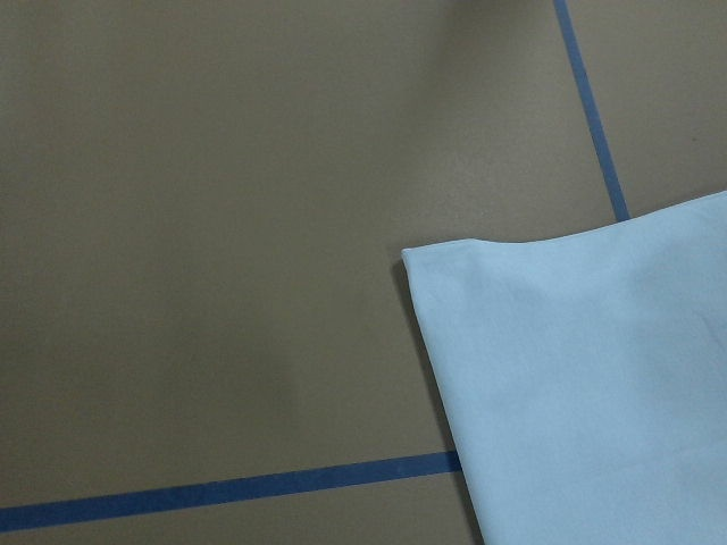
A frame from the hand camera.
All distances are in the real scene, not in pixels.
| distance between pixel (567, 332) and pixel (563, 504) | 4 inches |
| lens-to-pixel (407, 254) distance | 12 inches |
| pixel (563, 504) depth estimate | 11 inches |
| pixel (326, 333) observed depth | 11 inches |
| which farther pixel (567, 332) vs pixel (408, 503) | pixel (567, 332) |
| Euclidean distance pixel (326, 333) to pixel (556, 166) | 7 inches |
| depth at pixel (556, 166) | 13 inches |
